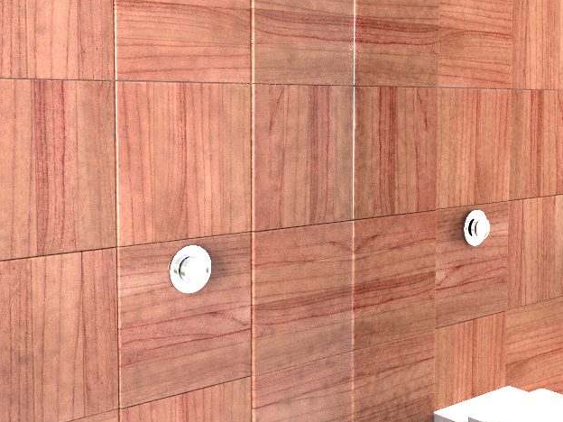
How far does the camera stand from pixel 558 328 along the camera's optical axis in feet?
4.91

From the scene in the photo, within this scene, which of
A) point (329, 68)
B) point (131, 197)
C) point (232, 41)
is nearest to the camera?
point (131, 197)

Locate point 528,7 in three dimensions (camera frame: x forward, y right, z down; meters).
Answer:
(1.48, 0.46, -0.38)

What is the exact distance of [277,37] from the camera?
171 centimetres

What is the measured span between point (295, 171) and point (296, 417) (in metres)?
0.56

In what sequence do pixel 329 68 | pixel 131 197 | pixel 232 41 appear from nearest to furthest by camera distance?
pixel 131 197 < pixel 232 41 < pixel 329 68

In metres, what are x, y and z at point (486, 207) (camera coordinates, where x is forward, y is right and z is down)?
(1.60, 0.41, -0.01)

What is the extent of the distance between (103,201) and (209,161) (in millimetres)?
246

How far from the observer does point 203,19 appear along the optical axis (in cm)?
160

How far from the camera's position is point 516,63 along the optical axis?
1.51 meters

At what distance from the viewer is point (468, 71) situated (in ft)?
5.26

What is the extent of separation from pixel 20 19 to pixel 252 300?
758 mm

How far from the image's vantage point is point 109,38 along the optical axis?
1.48 metres

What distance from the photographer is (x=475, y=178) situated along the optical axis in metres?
1.61

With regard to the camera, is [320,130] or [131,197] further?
[320,130]

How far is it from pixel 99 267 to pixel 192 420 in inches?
15.7

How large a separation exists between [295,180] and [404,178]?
241 millimetres

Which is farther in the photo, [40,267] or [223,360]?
[223,360]

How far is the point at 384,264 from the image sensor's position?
1.84m

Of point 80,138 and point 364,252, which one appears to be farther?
point 364,252

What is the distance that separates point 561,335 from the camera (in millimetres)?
1495

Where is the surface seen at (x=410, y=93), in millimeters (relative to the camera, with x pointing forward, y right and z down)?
(1733, 280, -257)

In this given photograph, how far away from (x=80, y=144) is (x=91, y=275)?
0.25 meters
